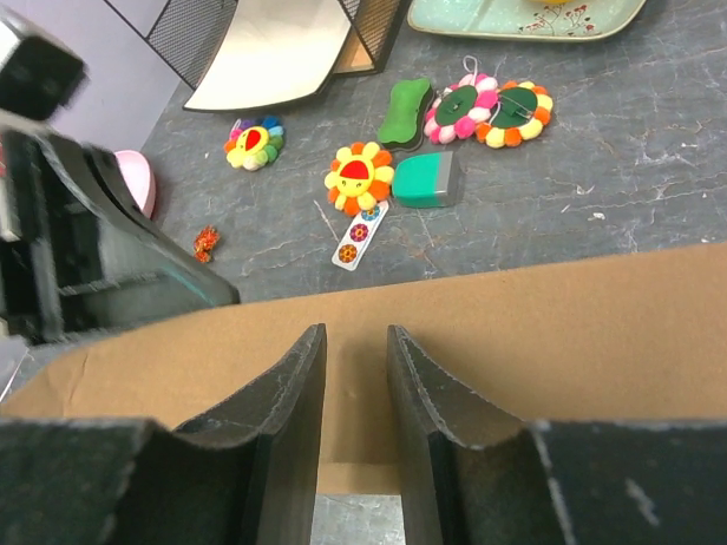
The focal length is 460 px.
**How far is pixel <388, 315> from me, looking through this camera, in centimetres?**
15.5 cm

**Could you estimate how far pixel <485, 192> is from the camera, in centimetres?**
37.4 cm

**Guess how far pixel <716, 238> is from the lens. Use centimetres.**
28.5 cm

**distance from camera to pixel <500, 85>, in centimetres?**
41.0 cm

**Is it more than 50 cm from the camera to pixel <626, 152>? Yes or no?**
no

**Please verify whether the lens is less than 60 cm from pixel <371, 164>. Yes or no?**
yes

